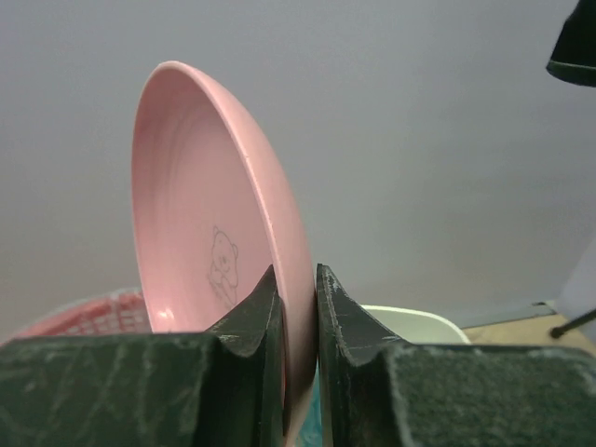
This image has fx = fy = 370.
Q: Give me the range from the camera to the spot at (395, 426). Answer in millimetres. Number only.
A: 32
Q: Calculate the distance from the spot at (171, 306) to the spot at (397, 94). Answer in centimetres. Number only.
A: 34.1
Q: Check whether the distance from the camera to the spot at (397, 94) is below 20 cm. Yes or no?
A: no
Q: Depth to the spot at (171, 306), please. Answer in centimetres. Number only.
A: 25.6
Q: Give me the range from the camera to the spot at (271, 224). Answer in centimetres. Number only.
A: 10.5
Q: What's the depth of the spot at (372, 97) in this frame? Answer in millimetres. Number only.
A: 425
